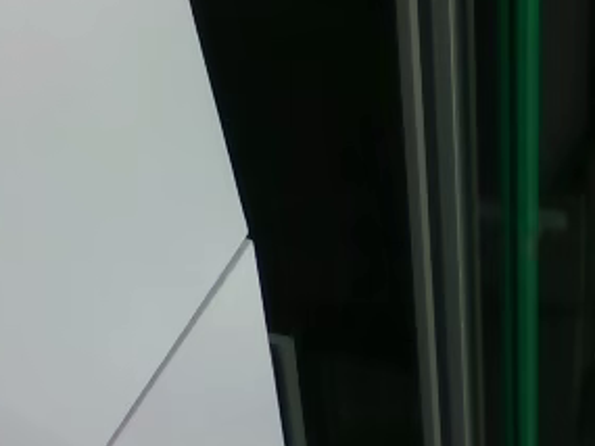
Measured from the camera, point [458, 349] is 2933 mm away.
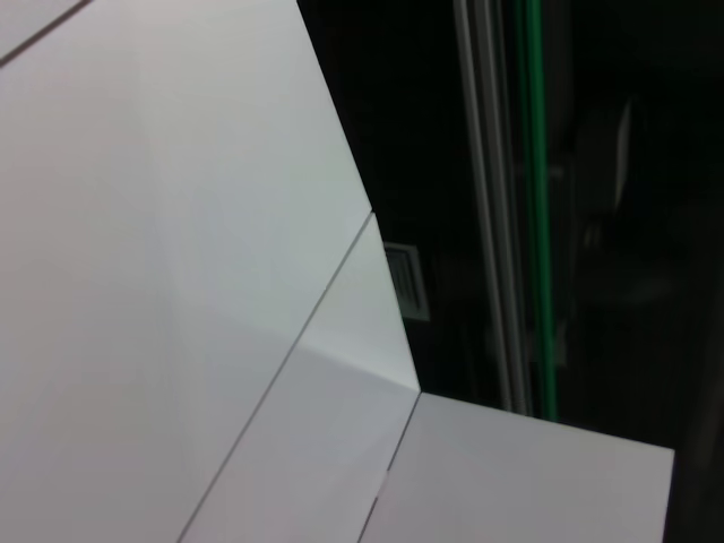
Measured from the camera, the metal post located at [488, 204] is 2773 mm away.
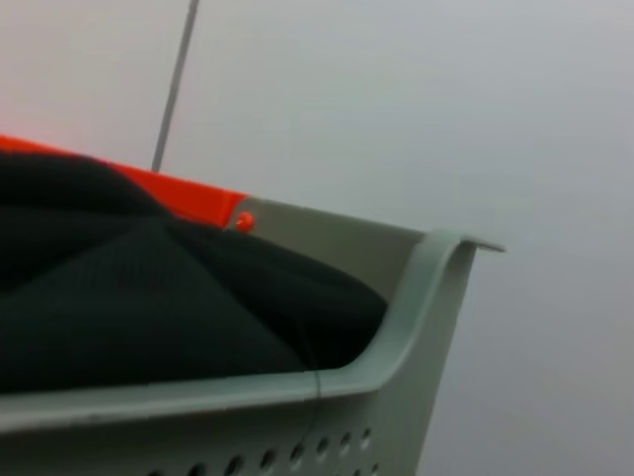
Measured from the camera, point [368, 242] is 258 mm away.
